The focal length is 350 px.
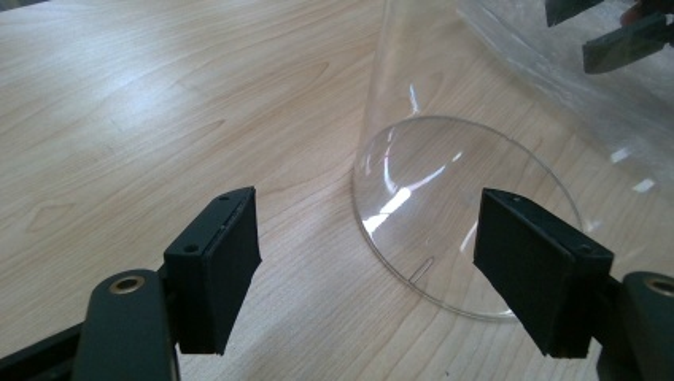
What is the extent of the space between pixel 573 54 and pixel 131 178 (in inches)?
15.06

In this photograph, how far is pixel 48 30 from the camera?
24.5cm

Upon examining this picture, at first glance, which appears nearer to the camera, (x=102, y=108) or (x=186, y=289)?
(x=186, y=289)

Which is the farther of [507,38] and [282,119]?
[507,38]

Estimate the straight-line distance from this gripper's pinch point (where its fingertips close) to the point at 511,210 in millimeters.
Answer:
44

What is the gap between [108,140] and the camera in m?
0.196

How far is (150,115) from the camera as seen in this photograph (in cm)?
21.2

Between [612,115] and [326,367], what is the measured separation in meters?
0.300

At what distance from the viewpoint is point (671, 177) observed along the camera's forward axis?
0.804ft

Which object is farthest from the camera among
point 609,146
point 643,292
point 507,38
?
point 507,38

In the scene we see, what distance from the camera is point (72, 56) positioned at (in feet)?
0.764

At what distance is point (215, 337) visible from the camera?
7.2 cm

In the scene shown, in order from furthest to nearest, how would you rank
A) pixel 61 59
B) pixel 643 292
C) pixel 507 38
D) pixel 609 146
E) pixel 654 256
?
1. pixel 507 38
2. pixel 609 146
3. pixel 61 59
4. pixel 654 256
5. pixel 643 292

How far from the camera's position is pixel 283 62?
0.260m

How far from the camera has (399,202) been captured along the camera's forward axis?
19.9cm

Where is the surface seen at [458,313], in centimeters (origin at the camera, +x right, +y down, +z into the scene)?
(5.9, 5.9, 16.5)

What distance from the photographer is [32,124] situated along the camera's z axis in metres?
0.195

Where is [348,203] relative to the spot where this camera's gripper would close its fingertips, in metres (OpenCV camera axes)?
(-0.003, 0.000, 0.080)

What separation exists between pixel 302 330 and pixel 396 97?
0.177 m

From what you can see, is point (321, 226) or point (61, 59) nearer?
point (321, 226)

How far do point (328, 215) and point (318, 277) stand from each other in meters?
0.035

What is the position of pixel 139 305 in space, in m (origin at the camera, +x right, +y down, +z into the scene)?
(-0.034, 0.020, 0.060)

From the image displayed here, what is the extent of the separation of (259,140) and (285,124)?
21 mm

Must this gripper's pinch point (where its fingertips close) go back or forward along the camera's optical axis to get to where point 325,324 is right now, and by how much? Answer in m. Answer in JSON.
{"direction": "forward", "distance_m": 0.041}

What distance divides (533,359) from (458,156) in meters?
0.123

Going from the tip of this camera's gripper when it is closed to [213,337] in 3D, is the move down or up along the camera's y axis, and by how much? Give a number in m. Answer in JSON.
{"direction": "down", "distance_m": 0.023}

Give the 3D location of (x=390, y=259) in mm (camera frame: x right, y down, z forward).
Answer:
(27, 35, 177)
